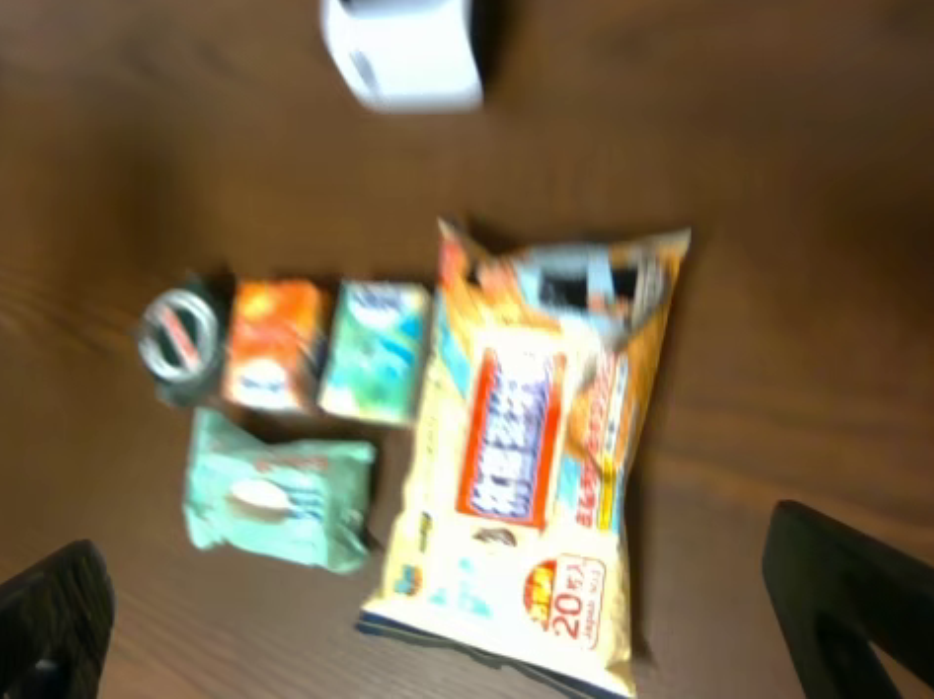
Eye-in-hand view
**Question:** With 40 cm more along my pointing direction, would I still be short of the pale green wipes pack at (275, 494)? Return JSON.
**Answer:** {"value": false}

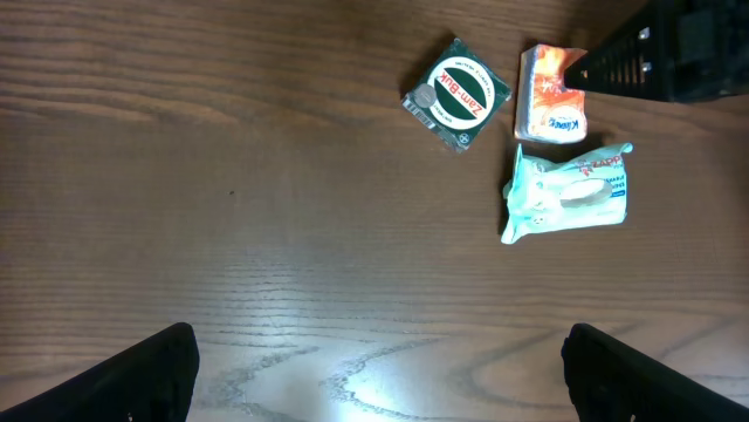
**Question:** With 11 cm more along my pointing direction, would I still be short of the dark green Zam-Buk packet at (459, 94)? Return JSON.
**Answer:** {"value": true}

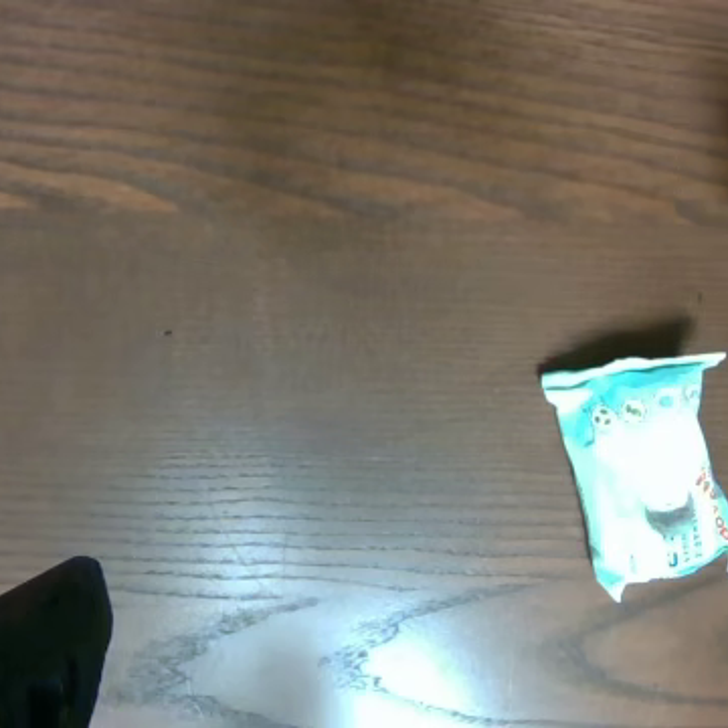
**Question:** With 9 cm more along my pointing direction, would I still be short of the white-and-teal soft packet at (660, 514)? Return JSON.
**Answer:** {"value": true}

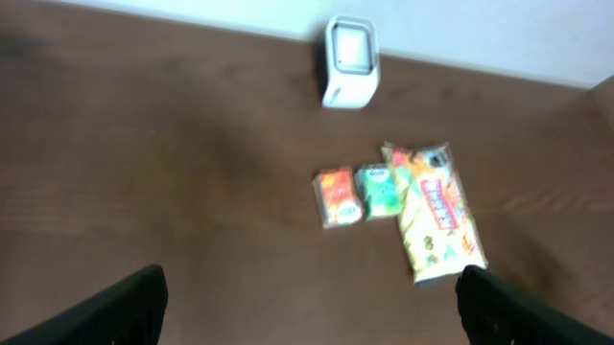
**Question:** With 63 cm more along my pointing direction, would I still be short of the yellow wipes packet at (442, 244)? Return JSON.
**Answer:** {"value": false}

